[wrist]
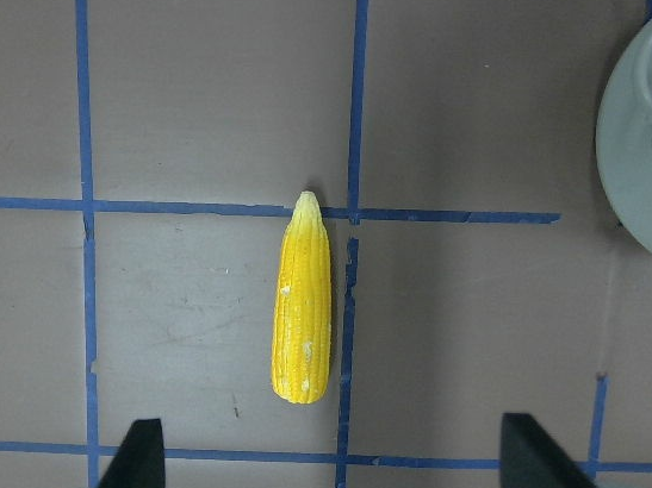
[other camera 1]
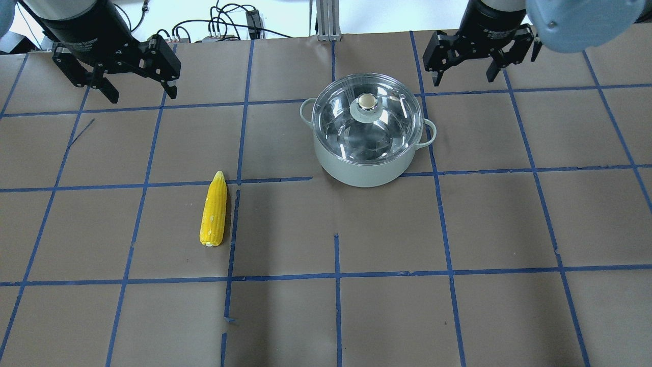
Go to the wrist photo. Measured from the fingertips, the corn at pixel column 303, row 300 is 29.4 cm away.
